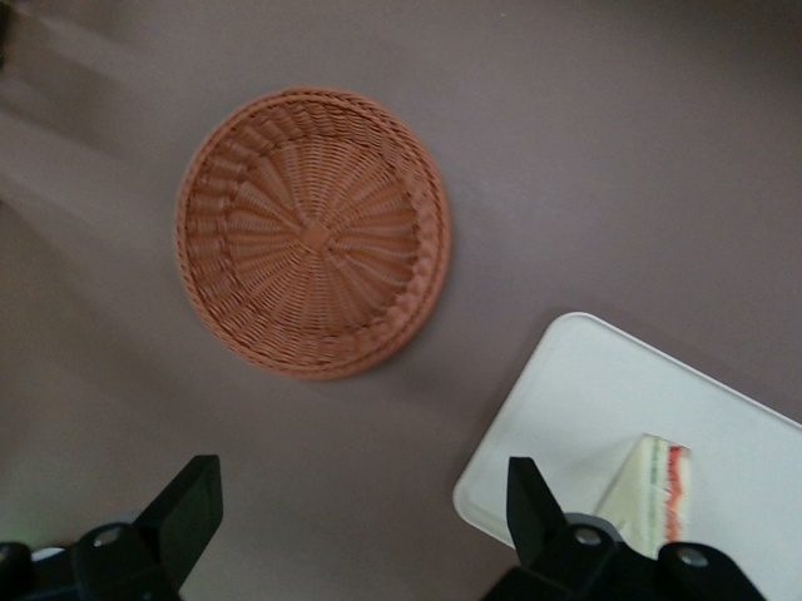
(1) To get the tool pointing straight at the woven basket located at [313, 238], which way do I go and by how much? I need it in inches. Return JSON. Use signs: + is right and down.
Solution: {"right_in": -3.3, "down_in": -2.5}
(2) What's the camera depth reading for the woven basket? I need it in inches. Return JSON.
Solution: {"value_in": 20.9}
